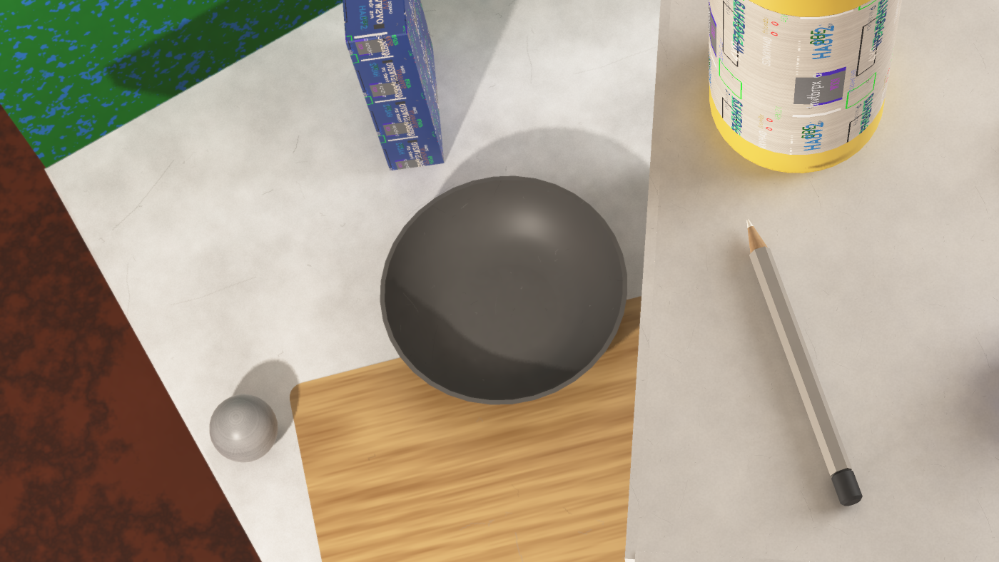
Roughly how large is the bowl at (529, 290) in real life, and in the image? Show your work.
Real size ~ 15.8 cm
Opposite edges: (380, 290), (626, 290)
Size in pixels = 626 - 380 = 246 px
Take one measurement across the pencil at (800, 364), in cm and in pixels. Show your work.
Real size ~ 11.2 cm
Opposite edges: (746, 219), (853, 504)
Size in pixels = sqrt((853 - 746)**2 + (504 - 219)**2) = 304 px
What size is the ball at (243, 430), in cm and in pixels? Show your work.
Real size ~ 4.3 cm
Opposite edges: (243, 394), (243, 462)
Size in pixels = 462 - 394 = 68 px
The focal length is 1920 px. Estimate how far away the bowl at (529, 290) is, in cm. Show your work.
Distance from the camera = focal length * real size / size in pixels = 1920 * 15.8 / 246 = 123.3 cm
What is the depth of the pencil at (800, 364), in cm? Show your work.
Distance from the camera = focal length * real size / size in pixels = 1920 * 11.2 / 304 = 70.7 cm
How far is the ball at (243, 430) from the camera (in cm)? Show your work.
Distance from the camera = focal length * real size / size in pixels = 1920 * 4.3 / 68 = 121.4 cm
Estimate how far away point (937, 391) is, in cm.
67.0
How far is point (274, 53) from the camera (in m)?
1.364
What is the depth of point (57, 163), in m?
1.347
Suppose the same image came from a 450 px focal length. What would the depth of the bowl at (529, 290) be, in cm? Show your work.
Distance from the camera = focal length * real size / size in pixels = 450 * 15.8 / 246 = 28.9 cm
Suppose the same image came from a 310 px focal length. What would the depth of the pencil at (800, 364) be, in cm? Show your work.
Distance from the camera = focal length * real size / size in pixels = 310 * 11.2 / 304 = 11.4 cm
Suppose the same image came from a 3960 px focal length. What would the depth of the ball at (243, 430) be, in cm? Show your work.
Distance from the camera = focal length * real size / size in pixels = 3960 * 4.3 / 68 = 250.4 cm
